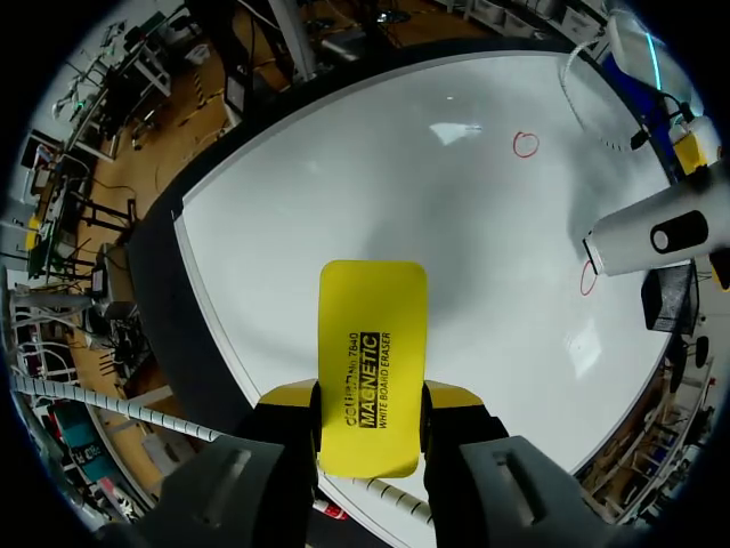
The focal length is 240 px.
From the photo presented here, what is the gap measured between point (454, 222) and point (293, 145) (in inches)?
6.74

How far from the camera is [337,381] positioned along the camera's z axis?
9.0 cm

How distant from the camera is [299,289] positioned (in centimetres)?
19.5

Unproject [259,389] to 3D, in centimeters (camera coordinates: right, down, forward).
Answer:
(-10.5, 10.4, 19.2)

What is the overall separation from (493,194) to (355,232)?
0.131 meters

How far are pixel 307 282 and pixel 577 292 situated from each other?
266mm

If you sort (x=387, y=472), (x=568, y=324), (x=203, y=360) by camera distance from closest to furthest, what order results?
(x=387, y=472) → (x=568, y=324) → (x=203, y=360)

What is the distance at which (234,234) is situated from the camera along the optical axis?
0.666 feet

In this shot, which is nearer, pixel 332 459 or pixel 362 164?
pixel 332 459

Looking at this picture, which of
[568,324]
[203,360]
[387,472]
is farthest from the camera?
[203,360]

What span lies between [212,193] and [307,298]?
162 mm

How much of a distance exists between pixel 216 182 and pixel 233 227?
2.66 inches

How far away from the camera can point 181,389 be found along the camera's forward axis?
202 mm

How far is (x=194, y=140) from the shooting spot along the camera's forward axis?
1090mm

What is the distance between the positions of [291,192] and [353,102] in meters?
0.121

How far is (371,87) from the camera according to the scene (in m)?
0.206

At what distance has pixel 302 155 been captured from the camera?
204mm

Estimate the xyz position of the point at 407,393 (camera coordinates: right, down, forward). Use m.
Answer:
(0.015, 0.046, 0.088)

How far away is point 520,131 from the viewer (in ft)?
0.630

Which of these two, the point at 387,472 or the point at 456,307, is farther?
the point at 456,307

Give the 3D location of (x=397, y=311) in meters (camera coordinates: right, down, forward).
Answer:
(0.010, 0.012, 0.094)

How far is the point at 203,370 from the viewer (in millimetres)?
201

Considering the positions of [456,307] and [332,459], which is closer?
[332,459]
